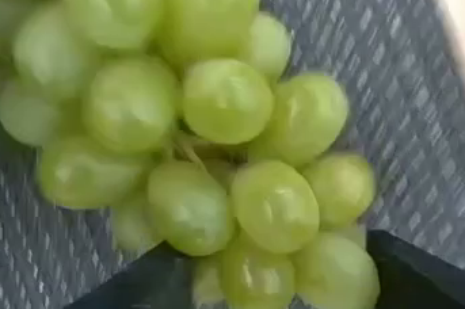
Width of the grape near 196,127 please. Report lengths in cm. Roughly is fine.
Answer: 2 cm.
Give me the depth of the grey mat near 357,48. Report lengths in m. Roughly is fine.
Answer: 0.13 m.
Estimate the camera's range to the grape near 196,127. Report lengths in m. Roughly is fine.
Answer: 0.08 m.
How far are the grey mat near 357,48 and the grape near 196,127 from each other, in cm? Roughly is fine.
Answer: 6 cm.
